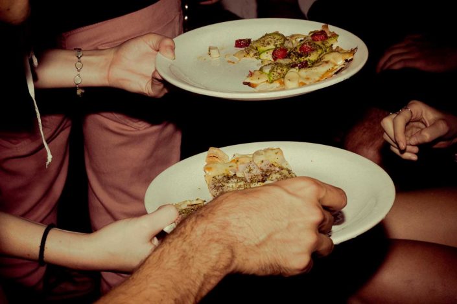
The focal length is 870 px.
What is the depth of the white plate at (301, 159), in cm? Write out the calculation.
Edge pixels: (164, 170), (391, 207)
Real size ≈ 24.0 cm
Size in the image = √((391 - 164)² + (207 - 170)²) = 230 px
Depth = focal length · real size / size in the image = 870 · 24.0 / 230 = 90.8 cm
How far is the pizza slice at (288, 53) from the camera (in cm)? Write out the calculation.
Edge pixels: (249, 72), (354, 56)
Real size ≈ 12.3 cm
Size in the image = √((354 - 249)² + (72 - 56)²) = 106 px
Depth = focal length · real size / size in the image = 870 · 12.3 / 106 = 101.0 cm
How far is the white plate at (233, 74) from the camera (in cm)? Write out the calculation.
Edge pixels: (155, 58), (367, 58)
Real size ≈ 24.4 cm
Size in the image = 367 - 155 = 212 px
Depth = focal length · real size / size in the image = 870 · 24.4 / 212 = 100.1 cm
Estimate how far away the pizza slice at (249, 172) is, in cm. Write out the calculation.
Edge pixels: (204, 174), (283, 154)
Real size ≈ 8.7 cm
Size in the image = √((283 - 204)² + (174 - 154)²) = 81 px
Depth = focal length · real size / size in the image = 870 · 8.7 / 81 = 93.4 cm
